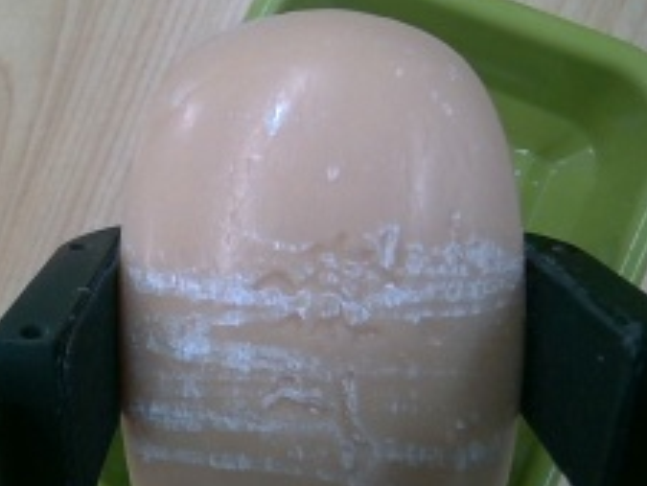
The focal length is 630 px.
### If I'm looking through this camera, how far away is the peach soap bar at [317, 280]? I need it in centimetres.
about 6.9 centimeters

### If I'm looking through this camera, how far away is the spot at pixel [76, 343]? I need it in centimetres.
about 6.5 centimeters

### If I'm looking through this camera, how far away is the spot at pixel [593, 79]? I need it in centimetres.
about 13.6 centimeters

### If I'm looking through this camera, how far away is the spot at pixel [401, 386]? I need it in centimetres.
about 7.1 centimeters

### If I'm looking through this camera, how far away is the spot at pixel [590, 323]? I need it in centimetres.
about 7.4 centimeters

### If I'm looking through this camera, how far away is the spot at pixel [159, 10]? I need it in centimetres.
about 17.0 centimeters

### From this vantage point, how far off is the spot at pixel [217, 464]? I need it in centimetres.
about 7.1 centimeters

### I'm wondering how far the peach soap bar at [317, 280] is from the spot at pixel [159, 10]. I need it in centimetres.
about 13.0 centimeters

